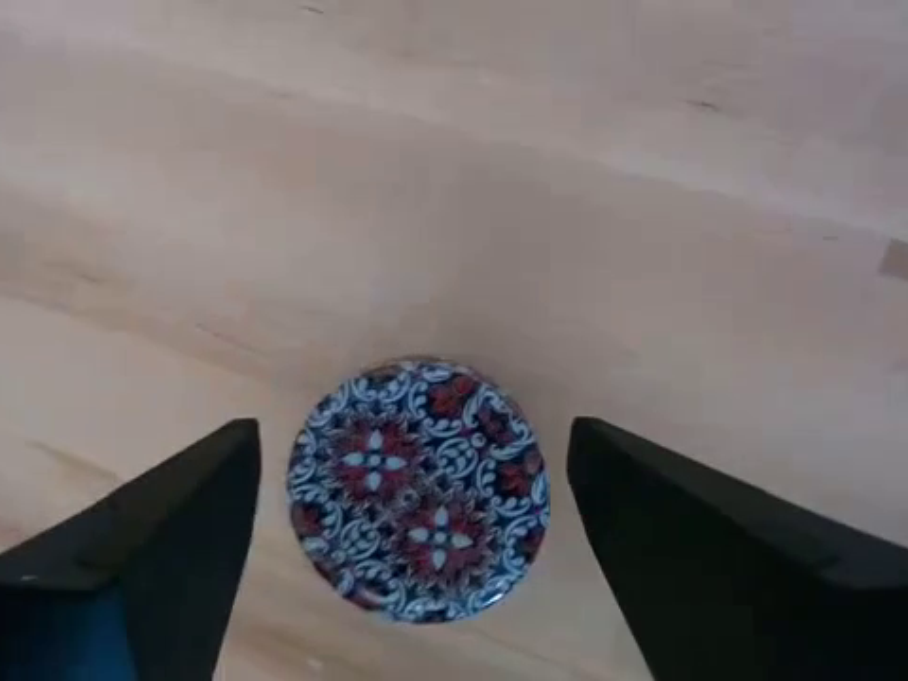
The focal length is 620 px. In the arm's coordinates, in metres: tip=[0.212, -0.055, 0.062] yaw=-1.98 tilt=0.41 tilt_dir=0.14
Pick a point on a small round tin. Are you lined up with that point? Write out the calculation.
Small round tin: pixel (415, 487)
Where the gripper would land: (444, 421)
Gap right in the image ≈ -0.007 m
Gap up in the image ≈ -0.015 m
Image right, in the arm's axes = (cos(yaw), sin(yaw)) = (cos(-1.98), sin(-1.98)) = (-0.398, -0.917)
Image up, in the arm's axes = (-sin(yaw), cos(yaw)) = (0.917, -0.398)
Move = gap right × image right + gap up × image up = -0.007 × (-0.398, -0.917) + (-0.015) × (0.917, -0.398) = (-0.011, 0.012) m
Target = tip + move = (0.212, -0.055) + (-0.011, 0.012) = (0.201, -0.043) m
Distance to move = √((-0.011)² + 0.012²) = 0.016 m
Lined up (within 0.02 m)? 0.016 < 0.02, so yes
